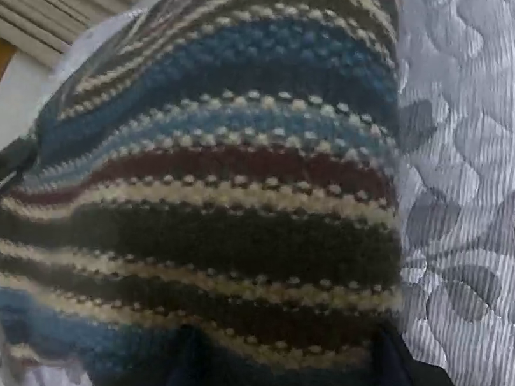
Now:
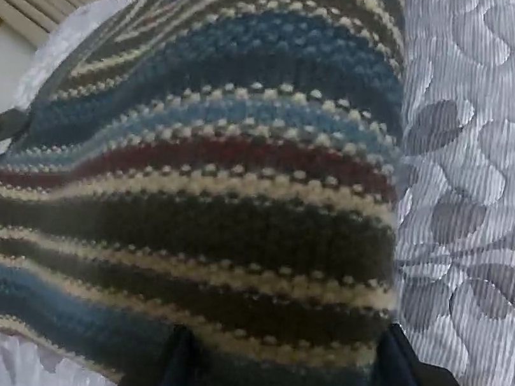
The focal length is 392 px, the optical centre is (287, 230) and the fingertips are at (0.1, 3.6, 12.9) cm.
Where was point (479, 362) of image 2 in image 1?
[456, 366]
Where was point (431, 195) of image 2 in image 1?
[407, 198]
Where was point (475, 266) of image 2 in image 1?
[450, 268]
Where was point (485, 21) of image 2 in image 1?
[457, 12]
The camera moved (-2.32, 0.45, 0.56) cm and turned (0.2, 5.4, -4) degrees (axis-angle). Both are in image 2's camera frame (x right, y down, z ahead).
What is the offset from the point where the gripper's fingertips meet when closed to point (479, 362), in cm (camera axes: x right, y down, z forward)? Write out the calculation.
In image 1: (456, 366)
Lens distortion: too large to triangulate
Depth by eye ≈ 11.6 cm
Right of the camera ≈ 6.5 cm
Down from the camera ≈ 4.5 cm
Offset = (right, down, depth) − fingertips = (6.5, 4.5, 11.6) − (0.1, 3.6, 12.9) = (6.4, 0.9, -1.3) cm
Would the fingertips close on that exact spot? no
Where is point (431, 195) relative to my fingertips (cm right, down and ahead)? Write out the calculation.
In image 1: (407, 198)
Lens distortion: small
Corrected for the turn = (407, 198) rotated by (-0.2, -5.4, 4) degrees = (369, 207)
Shift in x = 369 − 431 = -62 px
Pixels from centre = 369 − 287 = 82 px
Depth = (focal length × move right − pixels from centre × move ahead) / shift = (392 × (-2.32) − 82 × 0.56) / (-62) = (-909.44 − 45.92) / (-62) = -955.36 / (-62) = 15.4 cm
Right of the camera ≈ 6.0 cm
Down from the camera ≈ -1.4 cm
Offset = (right, down, depth) − fingertips = (6.0, -1.4, 15.4) − (0.1, 3.6, 12.9) = (5.9, -5.0, 2.5) cm
Would the fingertips close on that exact spot? no
